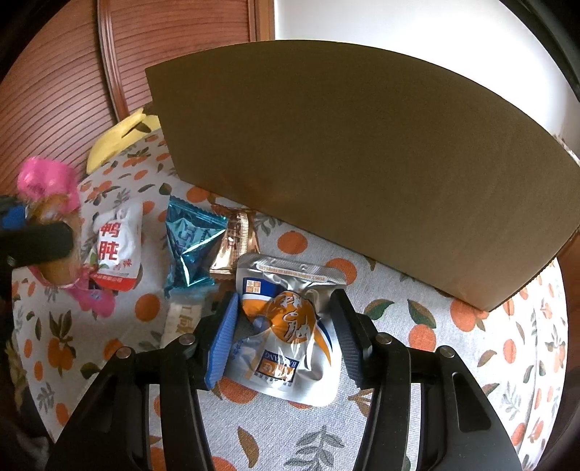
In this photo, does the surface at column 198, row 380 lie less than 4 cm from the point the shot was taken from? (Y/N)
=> N
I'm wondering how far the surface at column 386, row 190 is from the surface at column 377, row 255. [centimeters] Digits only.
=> 5
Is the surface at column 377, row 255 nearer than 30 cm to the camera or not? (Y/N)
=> Y
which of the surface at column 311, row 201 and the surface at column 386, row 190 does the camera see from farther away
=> surface at column 311, row 201
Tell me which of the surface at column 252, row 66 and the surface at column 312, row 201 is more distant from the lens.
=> surface at column 312, row 201
